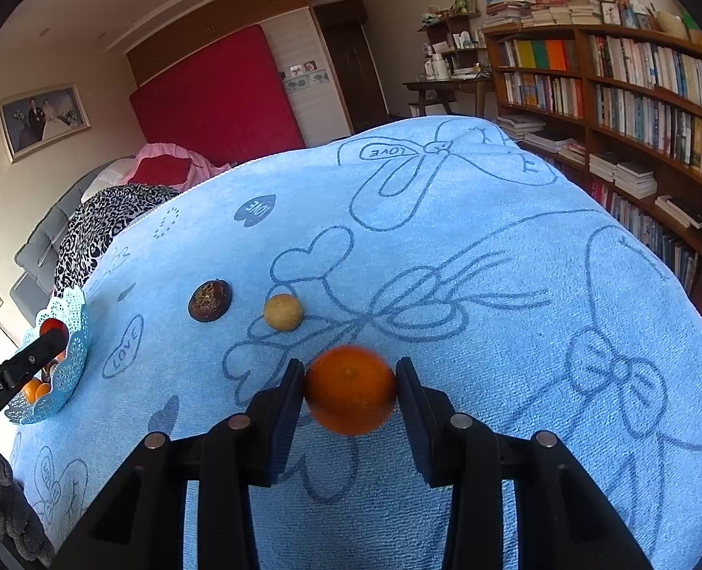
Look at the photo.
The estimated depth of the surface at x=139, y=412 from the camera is 167 mm.
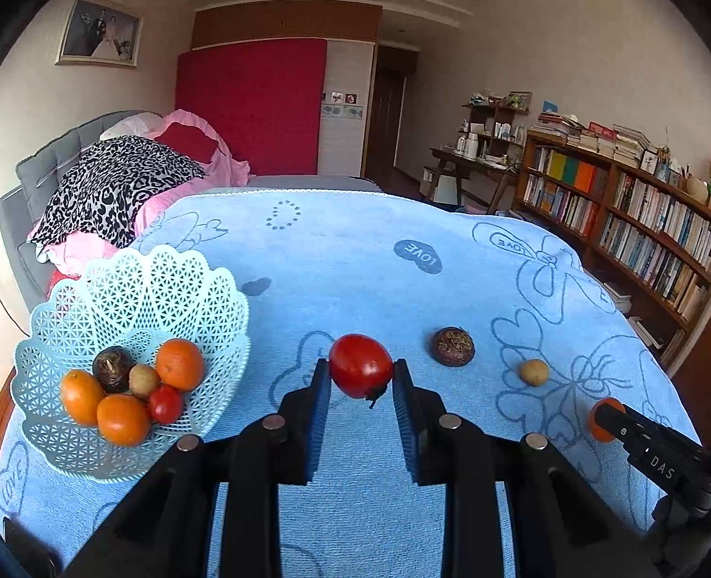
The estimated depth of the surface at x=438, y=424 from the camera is 76 mm.
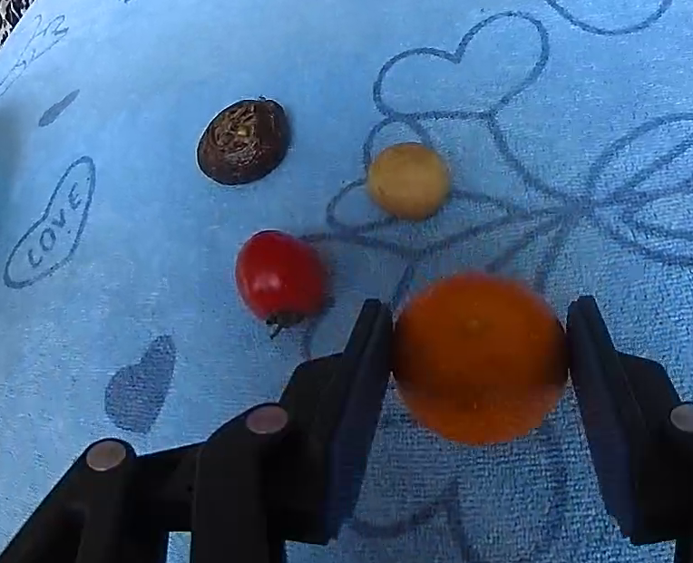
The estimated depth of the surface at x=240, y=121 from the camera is 217 mm.
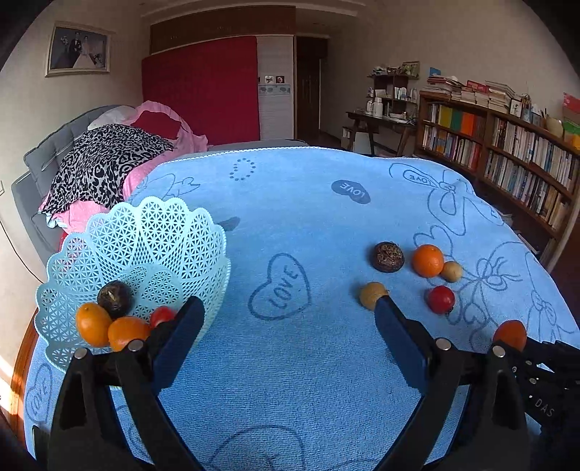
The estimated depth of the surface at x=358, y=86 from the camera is 2955 mm.
